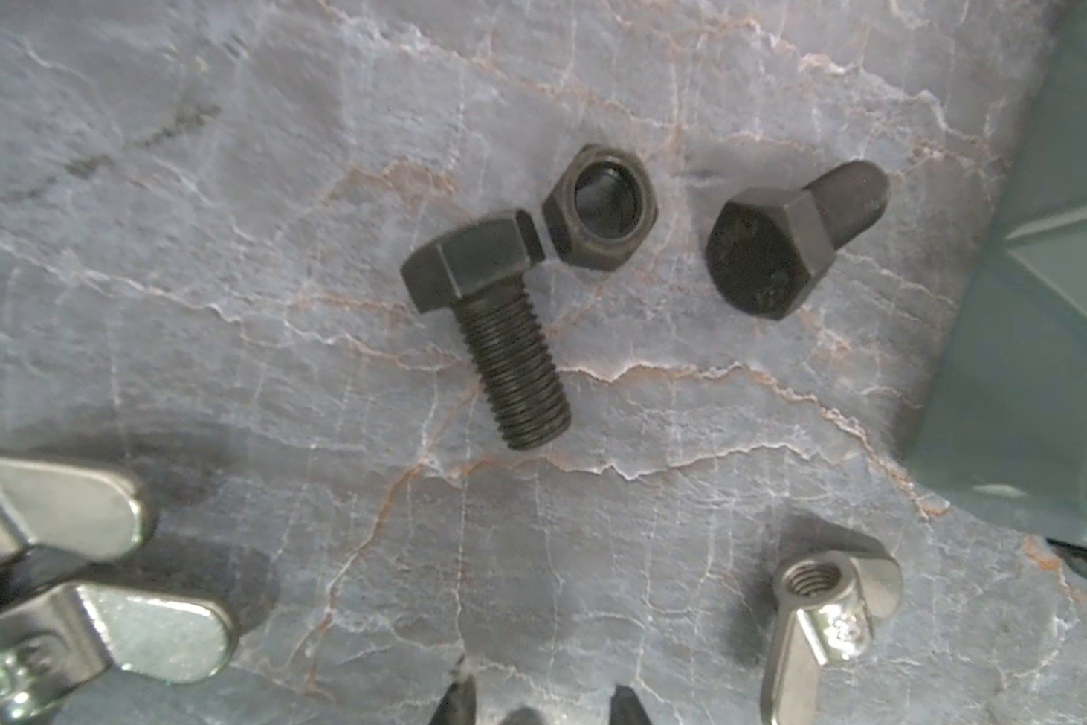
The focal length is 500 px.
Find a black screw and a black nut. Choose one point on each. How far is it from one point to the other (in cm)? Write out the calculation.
Black screw: at (468, 269), depth ≈ 8.3 cm
Black nut: at (602, 207), depth ≈ 10.8 cm
Offset across the image ≈ 3.2 cm
Depth offset = 10.8 − 8.3 = 2.5 cm
Straight-line distance = √(offset across the image² + depth offset²) = √(3.2² + 2.5²) = 4.1 cm
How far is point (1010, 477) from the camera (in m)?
0.103
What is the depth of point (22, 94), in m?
0.088
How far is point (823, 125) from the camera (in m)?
0.125
